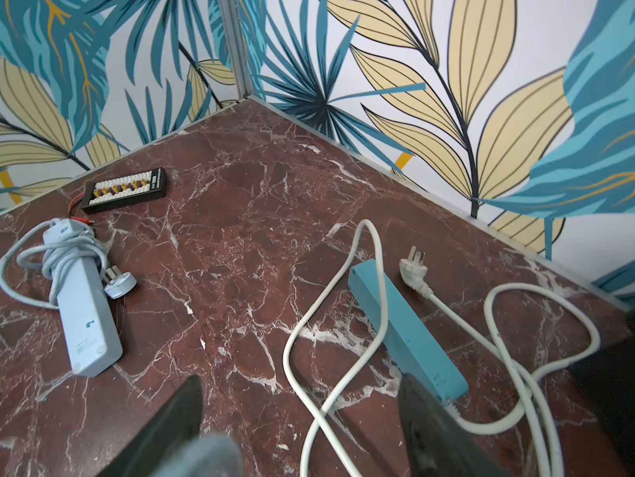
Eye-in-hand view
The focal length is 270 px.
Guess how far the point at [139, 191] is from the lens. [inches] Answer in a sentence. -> In this image, the depth of the point at [139, 191] is roughly 18.5 inches.
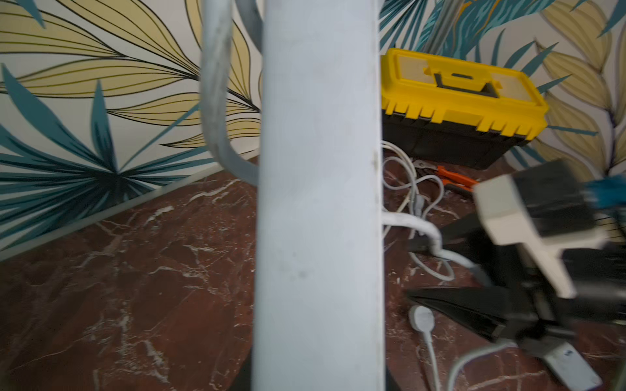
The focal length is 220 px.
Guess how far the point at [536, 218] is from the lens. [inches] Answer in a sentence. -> In this image, the depth of the point at [536, 218] is roughly 5.0 inches.
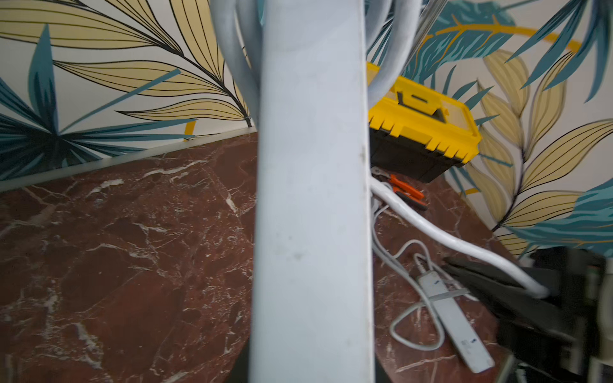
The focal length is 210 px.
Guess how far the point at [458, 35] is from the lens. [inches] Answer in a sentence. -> In this image, the depth of the point at [458, 35] is roughly 23.7 inches.
